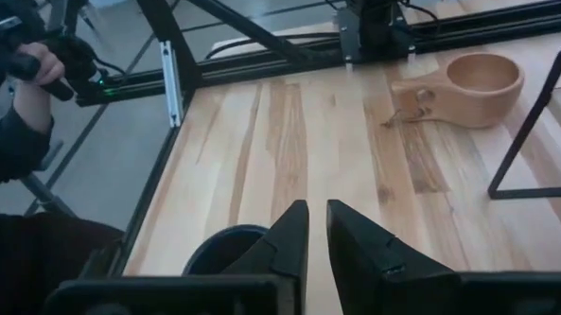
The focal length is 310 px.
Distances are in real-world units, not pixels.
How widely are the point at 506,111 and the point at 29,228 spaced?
891 mm

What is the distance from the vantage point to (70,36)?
2.031 feet

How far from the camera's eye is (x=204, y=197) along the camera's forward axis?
437 mm

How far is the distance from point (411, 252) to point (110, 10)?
188.86 inches

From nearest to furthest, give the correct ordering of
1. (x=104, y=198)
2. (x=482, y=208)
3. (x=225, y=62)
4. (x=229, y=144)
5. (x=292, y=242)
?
(x=292, y=242), (x=482, y=208), (x=229, y=144), (x=225, y=62), (x=104, y=198)

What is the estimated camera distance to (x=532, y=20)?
1.681 ft

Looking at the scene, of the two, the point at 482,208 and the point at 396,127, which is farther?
the point at 396,127

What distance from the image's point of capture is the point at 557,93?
23.2cm

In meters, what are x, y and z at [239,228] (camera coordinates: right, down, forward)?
(-0.037, 0.065, 0.283)

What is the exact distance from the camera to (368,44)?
543 millimetres

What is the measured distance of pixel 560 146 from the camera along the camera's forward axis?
0.36m

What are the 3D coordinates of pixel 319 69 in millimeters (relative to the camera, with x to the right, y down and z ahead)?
(73, -165, 577)

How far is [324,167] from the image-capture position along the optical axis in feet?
1.38

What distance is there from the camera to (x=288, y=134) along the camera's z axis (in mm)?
481

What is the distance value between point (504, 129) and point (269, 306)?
1.528ft

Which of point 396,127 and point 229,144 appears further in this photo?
point 229,144

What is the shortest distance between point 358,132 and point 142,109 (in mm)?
439

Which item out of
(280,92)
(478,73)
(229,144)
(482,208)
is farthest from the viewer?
(280,92)

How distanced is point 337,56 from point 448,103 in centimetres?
23.4

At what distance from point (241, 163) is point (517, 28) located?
512 millimetres

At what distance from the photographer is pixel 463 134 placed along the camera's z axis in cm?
40.3

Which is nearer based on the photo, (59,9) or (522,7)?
(522,7)

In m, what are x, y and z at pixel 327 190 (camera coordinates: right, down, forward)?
(0.061, 0.043, 0.396)
